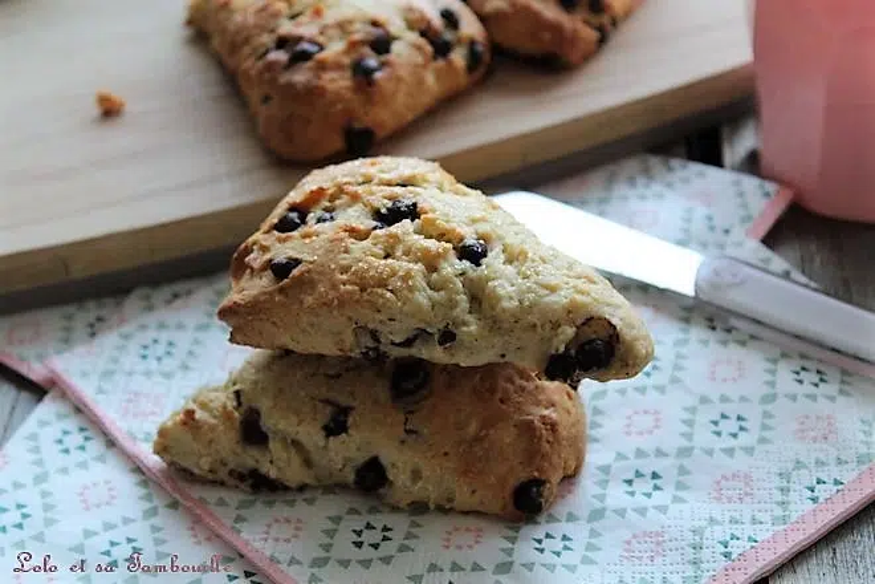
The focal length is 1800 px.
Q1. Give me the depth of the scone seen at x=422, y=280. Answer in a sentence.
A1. The depth is 40.0 centimeters.

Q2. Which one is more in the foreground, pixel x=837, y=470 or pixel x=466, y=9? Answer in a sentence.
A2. Pixel x=837, y=470 is nearer the lens.

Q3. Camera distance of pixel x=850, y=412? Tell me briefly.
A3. Approximately 43.7 centimeters.

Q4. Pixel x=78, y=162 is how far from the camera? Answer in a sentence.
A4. Its depth is about 52.8 centimeters.

